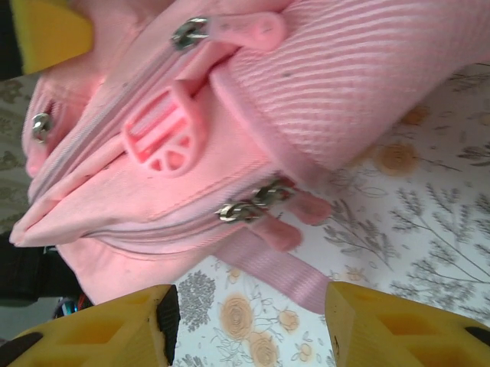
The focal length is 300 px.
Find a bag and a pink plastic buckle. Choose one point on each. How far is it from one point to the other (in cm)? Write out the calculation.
Bag: at (191, 126), depth ~ 11.5 cm
Pink plastic buckle: at (164, 135), depth ~ 12.1 cm
Gap across the image ~ 1.3 cm
Depth gap = 12.1 - 11.5 = 0.6 cm
Distance = sqrt(gap across the image**2 + depth gap**2) = sqrt(1.3**2 + 0.6**2) = 1.4 cm
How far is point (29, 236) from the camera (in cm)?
16.0
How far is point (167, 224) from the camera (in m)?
0.124
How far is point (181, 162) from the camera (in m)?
0.118
